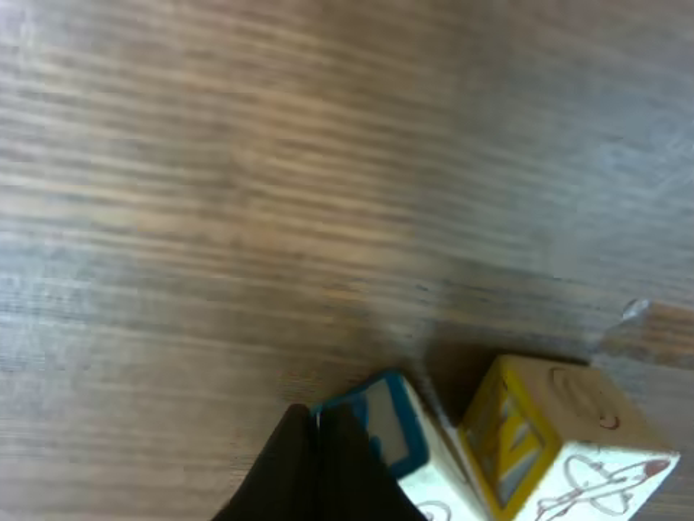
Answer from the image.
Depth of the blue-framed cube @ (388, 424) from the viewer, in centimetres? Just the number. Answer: 10
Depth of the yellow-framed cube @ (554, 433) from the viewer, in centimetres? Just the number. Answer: 10
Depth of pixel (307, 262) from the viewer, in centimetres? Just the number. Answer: 10
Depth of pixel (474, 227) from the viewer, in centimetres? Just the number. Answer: 10
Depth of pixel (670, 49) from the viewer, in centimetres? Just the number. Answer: 9
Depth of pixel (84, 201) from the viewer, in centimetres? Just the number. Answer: 9
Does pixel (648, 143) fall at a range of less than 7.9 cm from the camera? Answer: no
